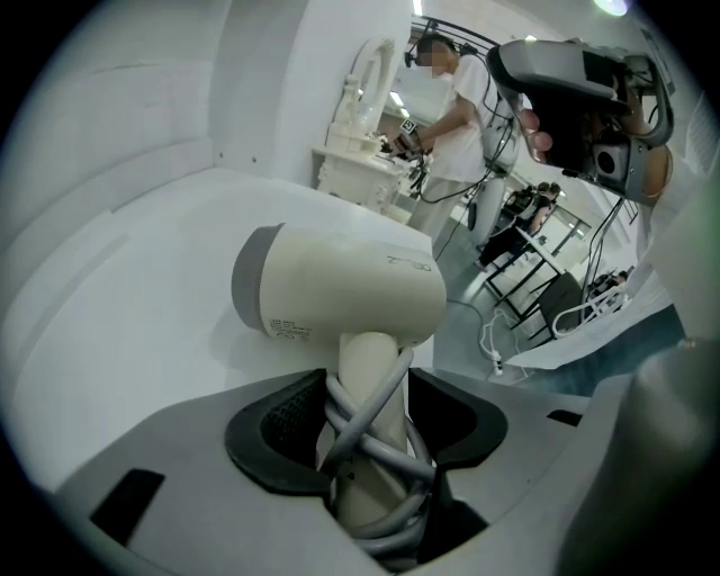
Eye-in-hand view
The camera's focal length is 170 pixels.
Input: How far does the point at x=233, y=180 lie from the point of view of this shot, in cm? Don't use digits.
Output: Twenty-eight centimetres.
Input: Report the point-to-point distance between the point at x=394, y=266 and the point at x=246, y=196. Measure in cm. Don't use digits.
Output: Thirty-one centimetres.
Input: The point at x=394, y=266: less than 10 centimetres from camera? Reply YES or NO.
Output: YES.
